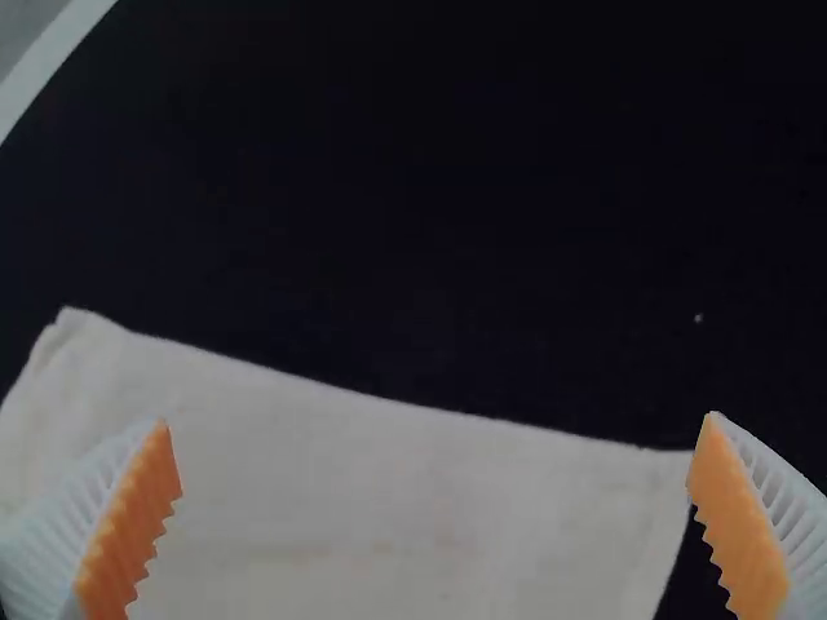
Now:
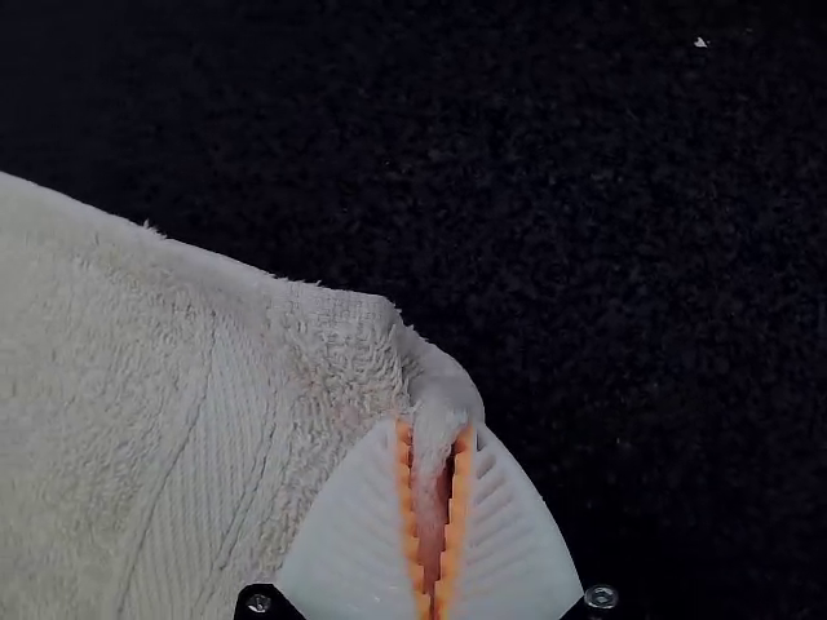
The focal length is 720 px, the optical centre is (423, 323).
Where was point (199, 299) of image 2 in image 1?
[501, 443]
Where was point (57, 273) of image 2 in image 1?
[405, 435]
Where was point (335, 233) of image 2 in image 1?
[563, 411]
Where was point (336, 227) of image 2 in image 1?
[563, 409]
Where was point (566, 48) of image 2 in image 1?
[647, 325]
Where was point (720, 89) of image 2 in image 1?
[710, 336]
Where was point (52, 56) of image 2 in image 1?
[352, 308]
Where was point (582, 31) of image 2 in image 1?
[653, 316]
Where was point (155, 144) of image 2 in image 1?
[458, 371]
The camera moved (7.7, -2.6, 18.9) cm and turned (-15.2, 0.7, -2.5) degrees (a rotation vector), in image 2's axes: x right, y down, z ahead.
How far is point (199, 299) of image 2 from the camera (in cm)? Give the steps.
Same point in image 1: (501, 443)
Lens distortion: too large to triangulate
Estimated depth ≈ 13.9 cm
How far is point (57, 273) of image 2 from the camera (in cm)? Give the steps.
Same point in image 1: (405, 435)
Lens distortion: too large to triangulate
Estimated depth ≈ 15.4 cm
